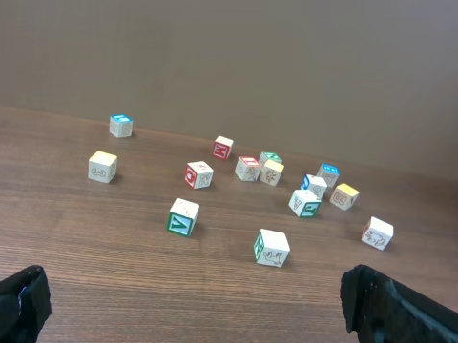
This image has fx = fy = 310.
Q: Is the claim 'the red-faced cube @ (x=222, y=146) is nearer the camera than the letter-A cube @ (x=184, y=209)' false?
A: yes
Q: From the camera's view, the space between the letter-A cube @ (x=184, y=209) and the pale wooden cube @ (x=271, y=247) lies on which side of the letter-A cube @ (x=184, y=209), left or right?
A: right
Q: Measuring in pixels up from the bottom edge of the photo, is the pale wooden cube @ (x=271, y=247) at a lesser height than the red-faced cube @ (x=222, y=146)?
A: yes
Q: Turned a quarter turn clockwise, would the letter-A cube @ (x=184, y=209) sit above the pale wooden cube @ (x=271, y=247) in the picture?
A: yes
